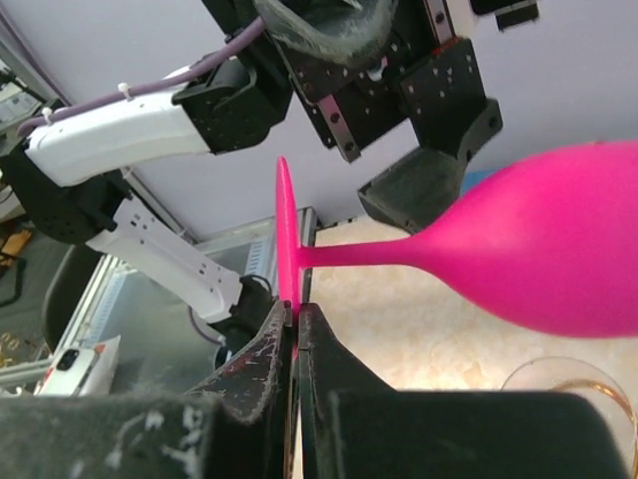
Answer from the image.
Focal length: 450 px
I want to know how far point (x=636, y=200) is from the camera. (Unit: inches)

5.8 in.

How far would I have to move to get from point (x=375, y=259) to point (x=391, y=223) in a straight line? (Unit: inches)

2.8 in.

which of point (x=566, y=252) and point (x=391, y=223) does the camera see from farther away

Point (x=391, y=223).

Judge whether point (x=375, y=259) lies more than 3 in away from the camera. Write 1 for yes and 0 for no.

1

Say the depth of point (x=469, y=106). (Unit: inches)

10.6 in.

